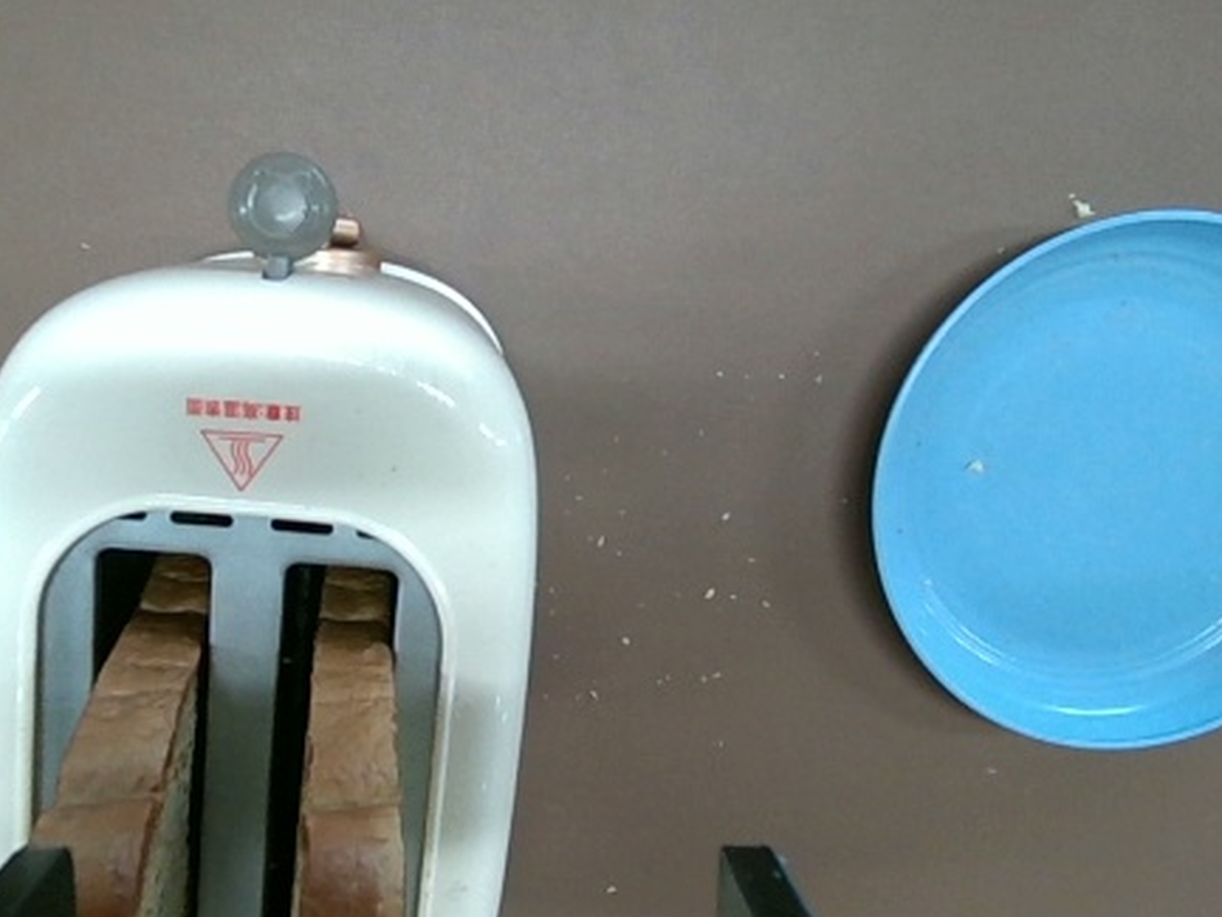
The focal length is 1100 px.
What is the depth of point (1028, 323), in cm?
38.8
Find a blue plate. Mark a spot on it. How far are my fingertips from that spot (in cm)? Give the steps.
Where the fingertips would meet: pixel (401, 871), depth ≈ 16.4 cm
Blue plate: pixel (1121, 472), depth ≈ 40.6 cm
Ahead = object depth - fingertip depth = 40.6 - 16.4 = 24.2 cm
Right of the fingertips ≈ 25.4 cm
Down from the fingertips ≈ -5.7 cm
Total distance = sqrt(ahead^2 + right^2 + down^2) = sqrt(24.2^2 + 25.4^2 + (-5.7)^2) = 35.5 cm
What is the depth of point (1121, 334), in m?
0.394
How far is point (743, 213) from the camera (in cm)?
38.8
